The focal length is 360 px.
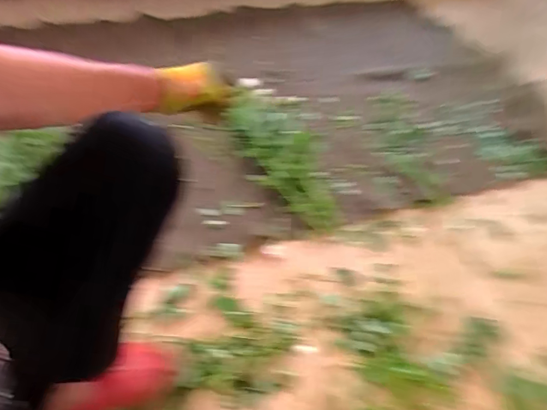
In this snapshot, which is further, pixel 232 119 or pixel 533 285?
pixel 232 119

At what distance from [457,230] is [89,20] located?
4.848 ft

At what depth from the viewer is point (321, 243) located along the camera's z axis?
2.538 feet

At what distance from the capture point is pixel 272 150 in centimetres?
85.5

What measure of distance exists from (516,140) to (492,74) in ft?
1.15

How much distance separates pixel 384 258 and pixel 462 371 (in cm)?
24.0

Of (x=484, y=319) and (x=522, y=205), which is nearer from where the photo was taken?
(x=484, y=319)

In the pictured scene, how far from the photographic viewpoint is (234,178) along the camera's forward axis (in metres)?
0.88

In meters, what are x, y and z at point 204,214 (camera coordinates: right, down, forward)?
(-0.149, 0.021, 0.787)

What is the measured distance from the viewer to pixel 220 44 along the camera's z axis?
1.37 m

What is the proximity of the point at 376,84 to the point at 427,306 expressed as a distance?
0.74m

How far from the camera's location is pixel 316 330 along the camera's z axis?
654 millimetres

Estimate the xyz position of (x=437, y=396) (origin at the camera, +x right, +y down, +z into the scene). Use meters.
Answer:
(0.271, 0.316, 0.599)

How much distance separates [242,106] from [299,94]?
193 millimetres

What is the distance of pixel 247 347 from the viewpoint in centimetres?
62.3

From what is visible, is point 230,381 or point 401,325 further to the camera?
point 401,325

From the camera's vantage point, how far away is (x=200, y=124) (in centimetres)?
93.8

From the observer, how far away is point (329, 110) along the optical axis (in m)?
1.07

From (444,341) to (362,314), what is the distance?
0.15 meters

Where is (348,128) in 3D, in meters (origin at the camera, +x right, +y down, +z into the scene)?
(0.210, -0.213, 1.012)

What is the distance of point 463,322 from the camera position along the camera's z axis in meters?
0.68

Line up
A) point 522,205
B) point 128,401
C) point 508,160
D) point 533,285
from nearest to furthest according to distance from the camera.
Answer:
point 128,401
point 533,285
point 522,205
point 508,160

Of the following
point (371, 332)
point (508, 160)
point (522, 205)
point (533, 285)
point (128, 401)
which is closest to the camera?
point (128, 401)
